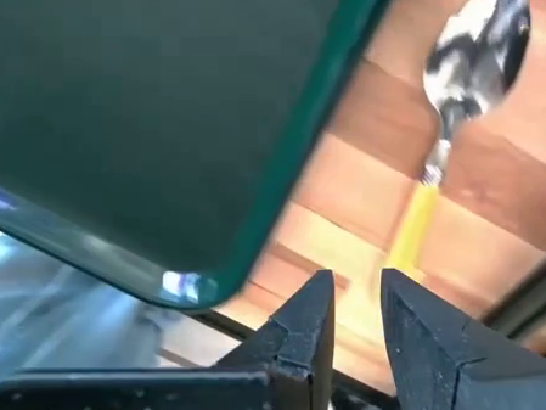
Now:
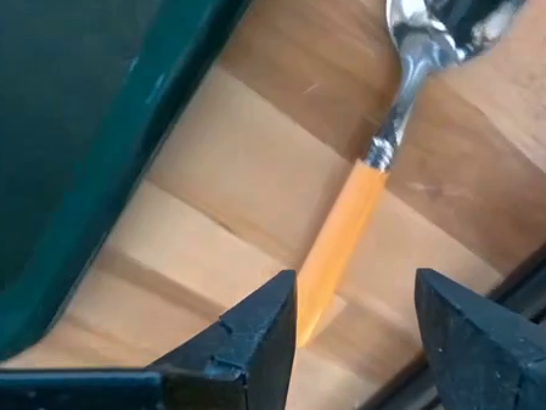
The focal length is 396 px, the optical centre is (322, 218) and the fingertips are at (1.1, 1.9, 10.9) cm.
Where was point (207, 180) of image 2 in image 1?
[321, 195]
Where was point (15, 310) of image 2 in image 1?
[225, 276]
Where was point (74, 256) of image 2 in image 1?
[253, 244]
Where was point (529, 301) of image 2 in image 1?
out of view
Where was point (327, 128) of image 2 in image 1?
[398, 161]
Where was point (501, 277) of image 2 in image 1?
out of view
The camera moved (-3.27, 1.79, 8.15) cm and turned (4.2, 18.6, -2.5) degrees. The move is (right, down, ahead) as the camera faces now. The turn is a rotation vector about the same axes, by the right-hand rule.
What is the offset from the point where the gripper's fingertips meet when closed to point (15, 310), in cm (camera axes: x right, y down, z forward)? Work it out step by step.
Match in image 1: (225, 276)
Lens distortion: too large to triangulate
Depth: about 16.0 cm
Right of the camera: about -12.6 cm
Down from the camera: about 3.8 cm
From the fingertips = (right, down, depth) - fingertips = (-12.6, 3.8, 16.0) - (1.1, 1.9, 10.9) = (-13.7, 1.9, 5.1) cm
Would the fingertips close on that exact spot? no
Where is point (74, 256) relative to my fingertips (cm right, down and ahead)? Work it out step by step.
Match in image 1: (253, 244)
Lens distortion: small, but there's too little parallax to triangulate reliably
Depth: about 14.6 cm
Right of the camera: about -9.3 cm
Down from the camera: about 1.4 cm
From the fingertips = (right, down, depth) - fingertips = (-9.3, 1.4, 14.6) - (1.1, 1.9, 10.9) = (-10.4, -0.5, 3.7) cm
Would the fingertips close on that exact spot? no
